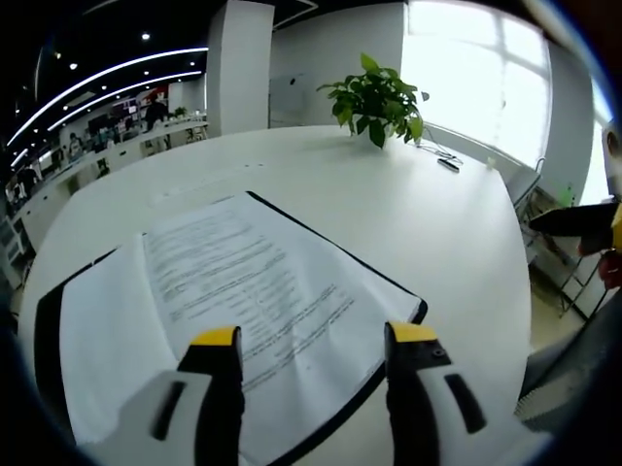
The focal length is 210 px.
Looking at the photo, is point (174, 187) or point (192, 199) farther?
point (174, 187)

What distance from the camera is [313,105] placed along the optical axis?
2563mm

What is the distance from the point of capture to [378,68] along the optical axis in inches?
22.69

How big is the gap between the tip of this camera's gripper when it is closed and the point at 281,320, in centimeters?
4.1

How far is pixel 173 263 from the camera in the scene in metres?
0.179

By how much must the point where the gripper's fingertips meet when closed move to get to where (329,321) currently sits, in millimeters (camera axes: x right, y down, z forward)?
(9, 9, 29)

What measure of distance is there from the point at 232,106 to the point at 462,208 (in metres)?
2.723

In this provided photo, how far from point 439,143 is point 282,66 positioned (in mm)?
2770

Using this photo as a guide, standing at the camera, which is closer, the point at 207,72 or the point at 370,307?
the point at 370,307

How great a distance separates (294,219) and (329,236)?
0.184 ft

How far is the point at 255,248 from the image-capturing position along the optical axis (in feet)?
0.696

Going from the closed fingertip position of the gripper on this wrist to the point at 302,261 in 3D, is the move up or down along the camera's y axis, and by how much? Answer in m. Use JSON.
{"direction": "up", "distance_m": 0.031}

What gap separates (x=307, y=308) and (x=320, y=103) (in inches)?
118.32

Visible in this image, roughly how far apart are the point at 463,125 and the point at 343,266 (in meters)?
2.259

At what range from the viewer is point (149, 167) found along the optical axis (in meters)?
0.500

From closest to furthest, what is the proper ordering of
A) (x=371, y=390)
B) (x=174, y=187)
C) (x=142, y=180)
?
(x=371, y=390) < (x=174, y=187) < (x=142, y=180)

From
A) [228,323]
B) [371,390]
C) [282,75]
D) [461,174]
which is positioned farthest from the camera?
[282,75]

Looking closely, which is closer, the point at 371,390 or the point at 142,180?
the point at 371,390

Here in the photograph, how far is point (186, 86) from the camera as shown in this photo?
407.5 centimetres

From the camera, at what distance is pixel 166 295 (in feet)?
0.483

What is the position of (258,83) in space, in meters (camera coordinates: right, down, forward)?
(-0.749, -2.036, 2.153)

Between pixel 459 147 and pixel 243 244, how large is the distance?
2.240 meters

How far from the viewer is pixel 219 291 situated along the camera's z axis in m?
0.161

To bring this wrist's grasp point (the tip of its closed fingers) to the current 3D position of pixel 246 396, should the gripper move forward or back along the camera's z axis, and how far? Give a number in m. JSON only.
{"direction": "back", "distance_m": 0.021}

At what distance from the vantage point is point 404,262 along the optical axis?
0.726 ft

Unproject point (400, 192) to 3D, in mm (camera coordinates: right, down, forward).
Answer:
(179, -83, 387)

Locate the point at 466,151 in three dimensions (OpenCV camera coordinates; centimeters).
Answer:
(155.2, -82.1, 151.4)
